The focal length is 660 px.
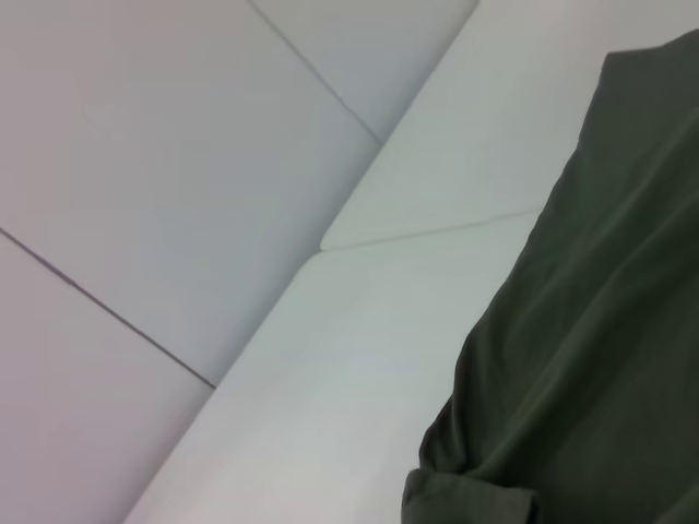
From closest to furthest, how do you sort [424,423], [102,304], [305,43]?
[424,423]
[102,304]
[305,43]

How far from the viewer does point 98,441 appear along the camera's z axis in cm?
73.6

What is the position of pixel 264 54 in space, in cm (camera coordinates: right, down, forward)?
(-11.6, -27.0, 84.8)

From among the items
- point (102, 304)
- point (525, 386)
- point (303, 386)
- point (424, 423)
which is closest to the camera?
point (525, 386)

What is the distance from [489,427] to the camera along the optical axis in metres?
0.37

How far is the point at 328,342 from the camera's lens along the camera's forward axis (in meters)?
0.63

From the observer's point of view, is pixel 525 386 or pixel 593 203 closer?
pixel 525 386

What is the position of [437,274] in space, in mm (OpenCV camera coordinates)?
(69, 7, 558)

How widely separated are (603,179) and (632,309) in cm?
14.3

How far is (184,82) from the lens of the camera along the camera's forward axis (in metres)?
0.80

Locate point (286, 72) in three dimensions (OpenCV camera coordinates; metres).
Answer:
(-0.089, -0.251, 0.861)

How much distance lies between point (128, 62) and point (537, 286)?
56.7 centimetres

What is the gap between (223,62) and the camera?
2.698ft

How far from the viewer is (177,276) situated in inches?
30.98

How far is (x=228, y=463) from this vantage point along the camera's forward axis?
2.035 feet

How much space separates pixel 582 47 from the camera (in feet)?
2.10

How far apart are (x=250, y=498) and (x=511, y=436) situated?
11.07 inches

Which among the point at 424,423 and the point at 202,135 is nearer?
the point at 424,423

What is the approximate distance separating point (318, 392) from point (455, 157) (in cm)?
28.7

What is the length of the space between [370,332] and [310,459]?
0.12m

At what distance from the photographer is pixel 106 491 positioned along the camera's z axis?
0.73 m

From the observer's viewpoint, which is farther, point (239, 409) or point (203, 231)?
point (203, 231)

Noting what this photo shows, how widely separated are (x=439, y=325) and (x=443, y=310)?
1.5 centimetres
